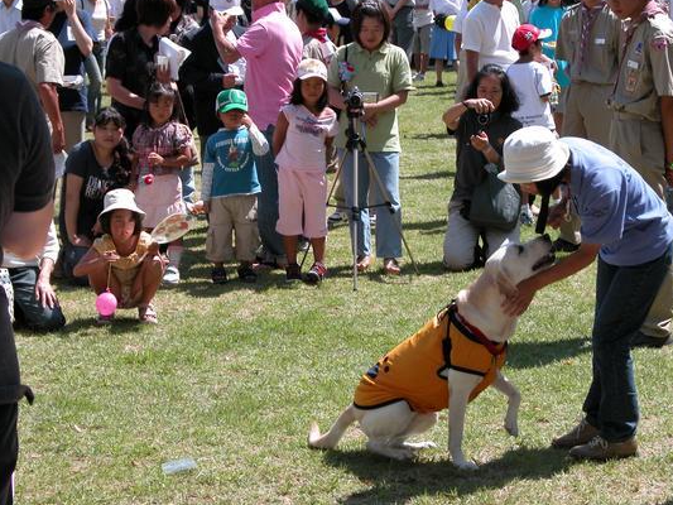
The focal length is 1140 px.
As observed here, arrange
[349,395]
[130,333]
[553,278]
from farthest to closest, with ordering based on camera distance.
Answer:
[130,333] → [349,395] → [553,278]

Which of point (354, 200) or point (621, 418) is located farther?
point (354, 200)

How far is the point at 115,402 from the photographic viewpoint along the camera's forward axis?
20.3 feet

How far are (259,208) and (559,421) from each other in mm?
3943

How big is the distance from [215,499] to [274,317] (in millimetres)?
2980

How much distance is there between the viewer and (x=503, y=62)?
10.00 m

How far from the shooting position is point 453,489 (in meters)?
4.98

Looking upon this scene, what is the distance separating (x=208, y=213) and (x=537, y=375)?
10.9 feet

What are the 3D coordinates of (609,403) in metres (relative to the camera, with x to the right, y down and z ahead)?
(1.24, 0.69, 5.16)

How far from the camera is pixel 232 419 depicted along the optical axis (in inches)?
231

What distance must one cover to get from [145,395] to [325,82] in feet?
10.5

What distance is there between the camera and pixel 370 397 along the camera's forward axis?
5.22 meters

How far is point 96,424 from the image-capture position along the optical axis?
19.2 ft

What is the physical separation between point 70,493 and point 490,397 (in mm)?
2319

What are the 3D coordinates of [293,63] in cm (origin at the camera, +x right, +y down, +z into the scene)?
(-34, -150, 904)

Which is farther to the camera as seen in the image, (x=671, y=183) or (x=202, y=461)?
(x=671, y=183)

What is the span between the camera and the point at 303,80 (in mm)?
8396

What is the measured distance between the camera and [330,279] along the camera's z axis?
883cm

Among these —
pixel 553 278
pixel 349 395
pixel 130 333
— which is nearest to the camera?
pixel 553 278

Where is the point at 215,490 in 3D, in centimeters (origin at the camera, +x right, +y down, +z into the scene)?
(-53, 105, 501)

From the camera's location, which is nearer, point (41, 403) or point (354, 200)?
point (41, 403)

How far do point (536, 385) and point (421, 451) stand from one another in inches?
44.3

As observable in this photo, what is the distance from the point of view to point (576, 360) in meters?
6.74
